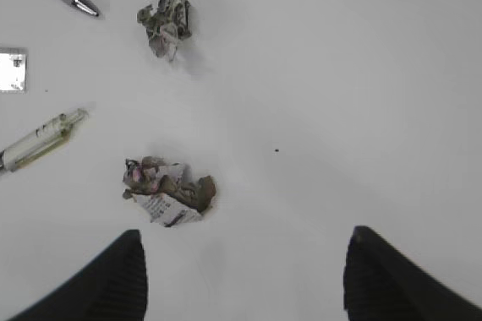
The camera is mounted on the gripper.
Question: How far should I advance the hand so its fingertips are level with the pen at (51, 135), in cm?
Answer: 14.4 centimeters

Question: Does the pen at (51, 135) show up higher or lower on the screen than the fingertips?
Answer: higher

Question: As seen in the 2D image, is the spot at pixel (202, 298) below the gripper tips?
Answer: yes

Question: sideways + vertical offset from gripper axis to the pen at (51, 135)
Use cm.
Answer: left 11.6 centimeters, then down 2.4 centimeters

